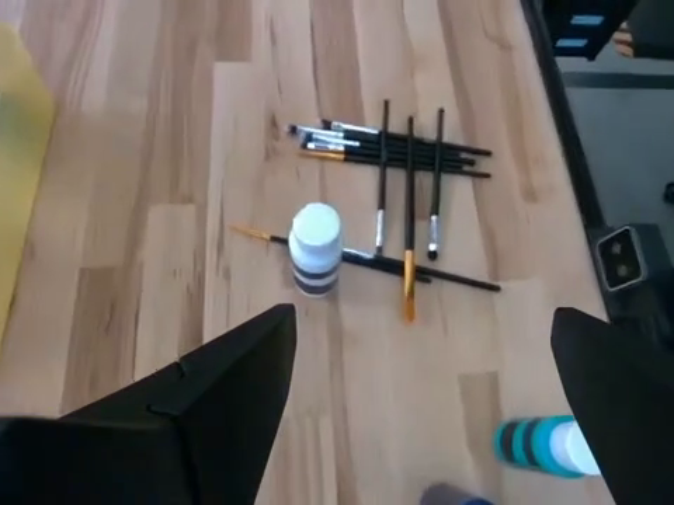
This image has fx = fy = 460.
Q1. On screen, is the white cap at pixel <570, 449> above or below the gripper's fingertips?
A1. Below

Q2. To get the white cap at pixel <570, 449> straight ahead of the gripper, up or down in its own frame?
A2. Down

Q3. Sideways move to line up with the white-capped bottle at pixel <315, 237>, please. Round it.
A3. Left: 0.05 m

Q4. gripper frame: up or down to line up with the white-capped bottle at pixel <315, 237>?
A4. Down

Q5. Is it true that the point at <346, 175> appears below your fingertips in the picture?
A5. No

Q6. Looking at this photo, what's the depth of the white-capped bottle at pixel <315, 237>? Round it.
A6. 0.25 m

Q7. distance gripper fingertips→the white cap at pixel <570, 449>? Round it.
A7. 0.17 m

